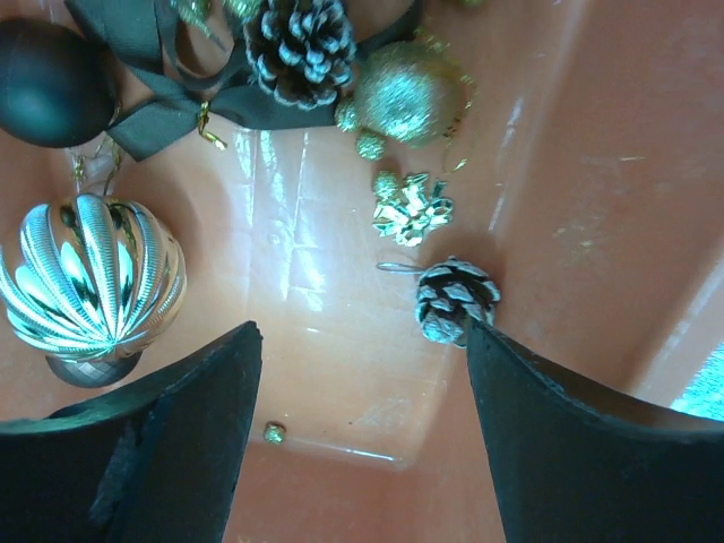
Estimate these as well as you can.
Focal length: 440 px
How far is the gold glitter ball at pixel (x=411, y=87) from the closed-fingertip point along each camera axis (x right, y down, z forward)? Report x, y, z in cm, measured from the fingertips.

(1.8, -8.6, 0.7)

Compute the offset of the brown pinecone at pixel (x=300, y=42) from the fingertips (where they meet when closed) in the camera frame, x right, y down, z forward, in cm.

(-2.2, -10.3, 0.8)

